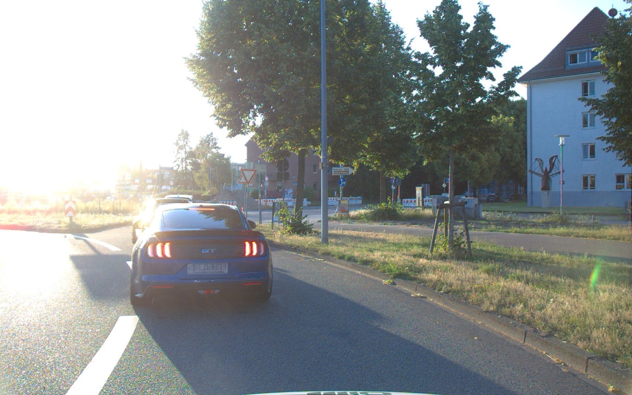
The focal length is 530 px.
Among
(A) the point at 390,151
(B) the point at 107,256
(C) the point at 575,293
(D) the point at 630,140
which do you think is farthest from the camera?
(A) the point at 390,151

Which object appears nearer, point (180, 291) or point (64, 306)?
point (180, 291)

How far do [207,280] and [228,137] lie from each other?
15941 millimetres

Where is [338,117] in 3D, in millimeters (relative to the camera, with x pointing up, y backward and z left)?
(2611, -18894, -608)

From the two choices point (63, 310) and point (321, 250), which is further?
point (321, 250)

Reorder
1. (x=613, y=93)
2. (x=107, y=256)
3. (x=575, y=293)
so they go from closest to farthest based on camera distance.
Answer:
(x=575, y=293), (x=107, y=256), (x=613, y=93)

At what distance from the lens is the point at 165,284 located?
6.42 meters

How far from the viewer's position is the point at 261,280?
6.80 metres

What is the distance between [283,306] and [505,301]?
2.97 m

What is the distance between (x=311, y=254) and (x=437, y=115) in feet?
15.8

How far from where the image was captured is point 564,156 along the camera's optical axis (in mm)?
49308

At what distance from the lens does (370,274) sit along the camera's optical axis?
10506mm

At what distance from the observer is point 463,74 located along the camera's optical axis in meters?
11.4

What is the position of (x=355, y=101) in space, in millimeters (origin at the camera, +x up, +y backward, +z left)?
(3352, -20161, -1292)

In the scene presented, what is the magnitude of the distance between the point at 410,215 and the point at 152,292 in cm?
2636

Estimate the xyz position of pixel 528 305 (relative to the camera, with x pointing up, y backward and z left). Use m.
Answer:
(-1.38, -6.87, -2.68)

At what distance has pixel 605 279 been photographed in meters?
9.02

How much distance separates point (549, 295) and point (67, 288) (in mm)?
7367

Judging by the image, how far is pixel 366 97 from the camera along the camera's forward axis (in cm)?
1913

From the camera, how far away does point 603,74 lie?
17.3 m

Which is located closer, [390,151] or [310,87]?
[310,87]

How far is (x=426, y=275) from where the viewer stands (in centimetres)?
922

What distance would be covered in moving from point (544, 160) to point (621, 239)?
37.5 meters
